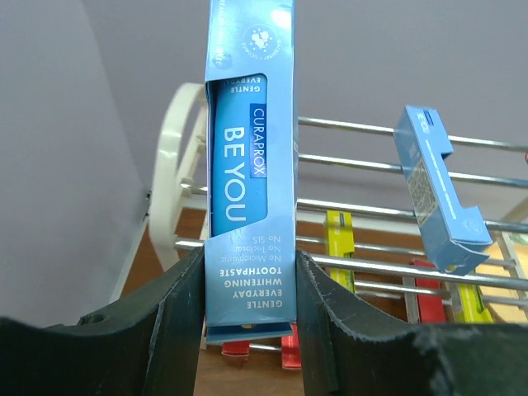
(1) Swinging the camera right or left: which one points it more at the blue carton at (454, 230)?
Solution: Right
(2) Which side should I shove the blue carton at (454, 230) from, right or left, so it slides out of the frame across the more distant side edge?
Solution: Right
